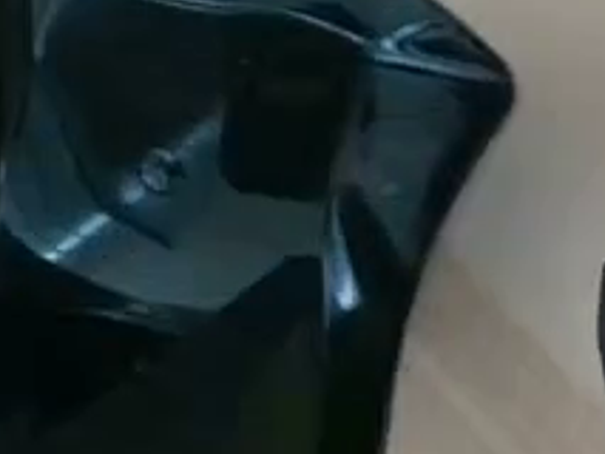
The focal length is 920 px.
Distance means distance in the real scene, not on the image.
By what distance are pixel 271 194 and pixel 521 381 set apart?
55 millimetres

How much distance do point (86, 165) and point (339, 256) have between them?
3.5 centimetres

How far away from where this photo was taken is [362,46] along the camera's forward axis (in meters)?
0.109

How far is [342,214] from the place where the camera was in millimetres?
116

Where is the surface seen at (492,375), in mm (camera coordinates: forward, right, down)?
(145, 30, 23)

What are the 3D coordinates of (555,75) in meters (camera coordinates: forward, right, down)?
(0.124, 0.035, -0.021)

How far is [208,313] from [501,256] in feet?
0.147

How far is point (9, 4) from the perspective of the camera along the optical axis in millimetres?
117

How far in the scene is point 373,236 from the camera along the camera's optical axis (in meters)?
0.118

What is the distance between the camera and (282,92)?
0.367 feet

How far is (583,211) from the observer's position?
0.426ft

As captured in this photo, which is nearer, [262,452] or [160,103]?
[262,452]

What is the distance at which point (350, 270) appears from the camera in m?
0.119

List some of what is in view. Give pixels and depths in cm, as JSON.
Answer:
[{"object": "glossy black mini plate", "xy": [80, 163], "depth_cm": 12.1}]

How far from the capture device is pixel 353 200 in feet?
0.380

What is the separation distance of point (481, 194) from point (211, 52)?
0.047 meters

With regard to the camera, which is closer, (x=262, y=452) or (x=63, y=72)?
(x=262, y=452)
